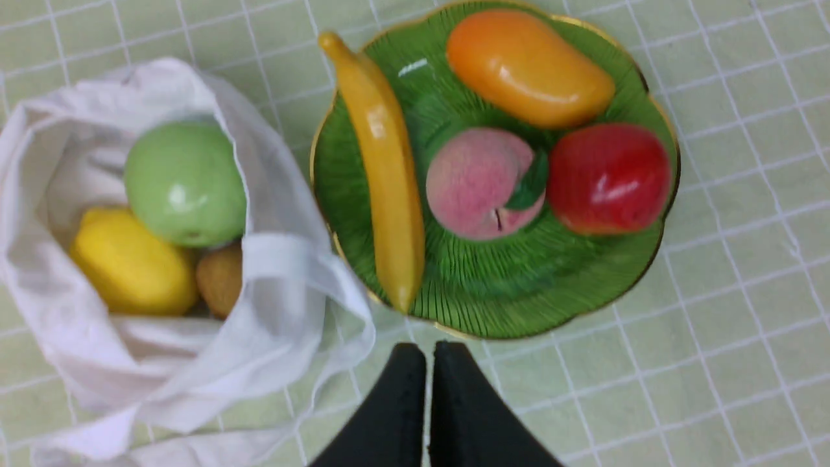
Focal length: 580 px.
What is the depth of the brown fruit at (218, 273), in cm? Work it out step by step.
Actual size ≈ 4.2 cm
Endpoints: (218, 249), (218, 317)
Size in pixels = 317 − 249 = 68 px
Distance from the camera = focal length × actual size ÷ size in pixels = 580 × 4.2 ÷ 68 = 35.8 cm
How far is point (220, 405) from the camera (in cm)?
36.9
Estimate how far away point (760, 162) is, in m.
0.435
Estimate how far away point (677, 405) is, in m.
0.409
